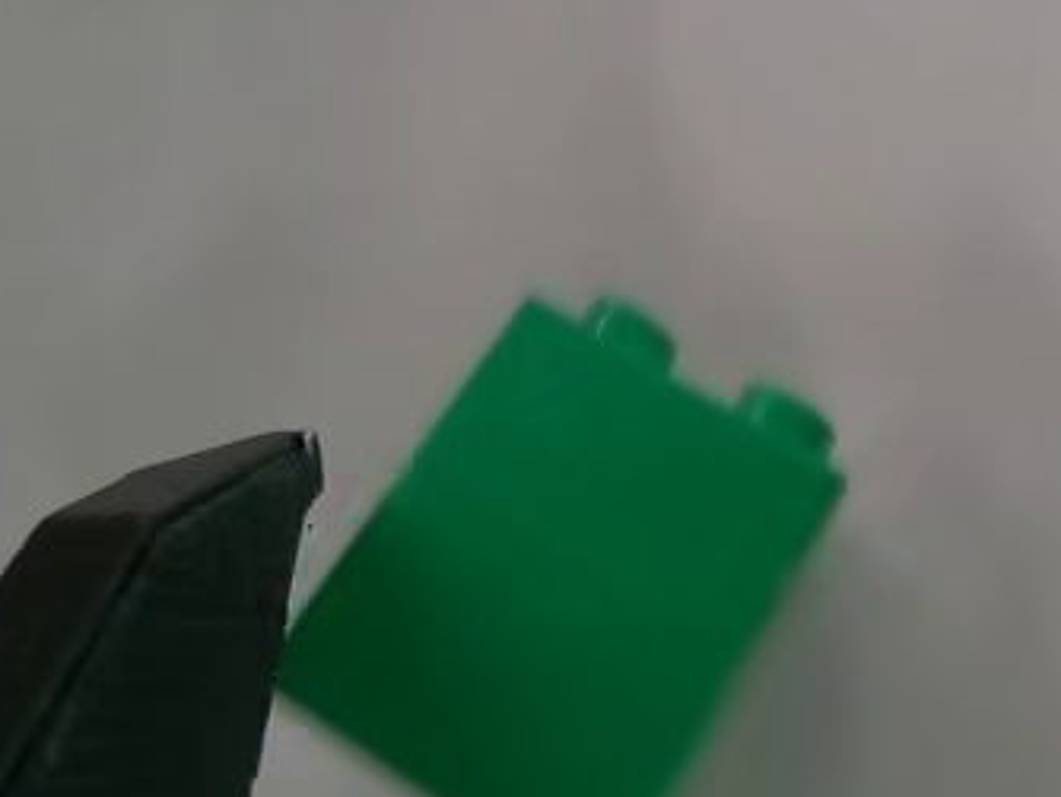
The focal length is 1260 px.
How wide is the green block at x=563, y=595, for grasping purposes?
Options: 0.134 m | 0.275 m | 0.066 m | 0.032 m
0.032 m
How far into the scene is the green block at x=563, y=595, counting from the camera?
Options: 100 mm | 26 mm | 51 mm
100 mm
